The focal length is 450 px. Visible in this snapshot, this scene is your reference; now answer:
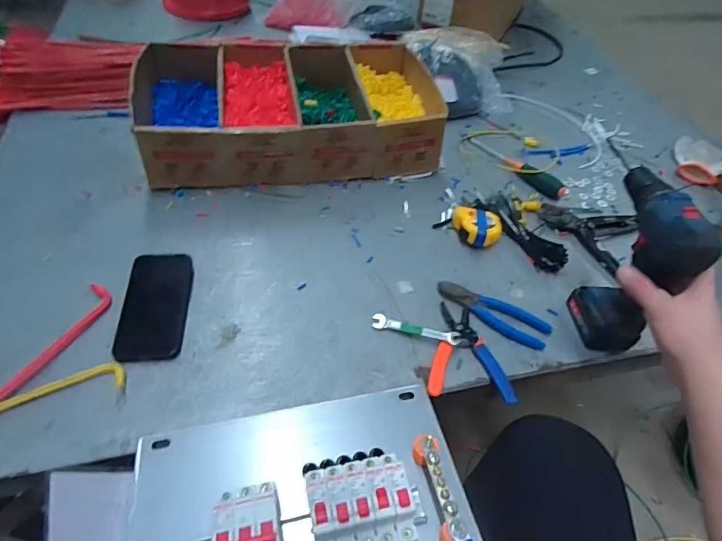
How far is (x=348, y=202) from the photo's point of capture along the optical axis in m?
0.805

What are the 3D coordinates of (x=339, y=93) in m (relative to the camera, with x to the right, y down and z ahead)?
(-0.049, -0.397, 1.009)

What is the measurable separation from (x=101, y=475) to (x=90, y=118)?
0.753m

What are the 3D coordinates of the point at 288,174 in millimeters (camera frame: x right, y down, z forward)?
(-129, -171, 802)

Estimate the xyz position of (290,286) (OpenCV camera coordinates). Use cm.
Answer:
(-10.4, 2.3, 66.5)

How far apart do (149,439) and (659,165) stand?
1110mm

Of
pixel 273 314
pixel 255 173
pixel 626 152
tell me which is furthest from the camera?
pixel 626 152

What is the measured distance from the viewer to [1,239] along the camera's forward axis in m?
0.659

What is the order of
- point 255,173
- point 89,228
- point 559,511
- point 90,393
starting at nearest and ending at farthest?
point 559,511
point 90,393
point 89,228
point 255,173

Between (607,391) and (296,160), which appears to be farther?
(607,391)

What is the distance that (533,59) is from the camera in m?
1.301

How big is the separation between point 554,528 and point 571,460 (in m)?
0.069

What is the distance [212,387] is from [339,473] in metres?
0.212

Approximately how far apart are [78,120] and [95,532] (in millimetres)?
800

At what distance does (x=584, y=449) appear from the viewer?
48.4cm

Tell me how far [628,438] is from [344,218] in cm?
79.8

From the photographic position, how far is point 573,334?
2.072 feet

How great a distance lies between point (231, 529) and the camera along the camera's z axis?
14.57 inches

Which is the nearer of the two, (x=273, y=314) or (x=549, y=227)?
(x=273, y=314)

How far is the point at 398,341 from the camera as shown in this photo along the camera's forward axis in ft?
2.018

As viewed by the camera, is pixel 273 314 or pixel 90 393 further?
pixel 273 314

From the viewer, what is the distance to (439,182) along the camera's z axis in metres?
0.857

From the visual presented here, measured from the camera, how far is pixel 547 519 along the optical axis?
1.465 ft
